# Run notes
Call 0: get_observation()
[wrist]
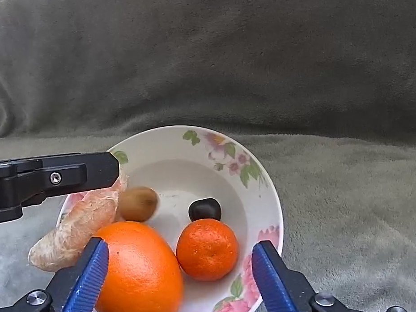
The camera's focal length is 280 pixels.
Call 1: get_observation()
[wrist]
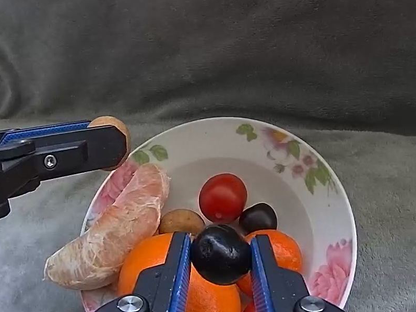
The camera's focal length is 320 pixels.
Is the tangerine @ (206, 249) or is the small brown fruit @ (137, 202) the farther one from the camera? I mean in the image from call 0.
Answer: the small brown fruit
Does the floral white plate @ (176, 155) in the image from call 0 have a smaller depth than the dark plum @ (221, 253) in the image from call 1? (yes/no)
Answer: no
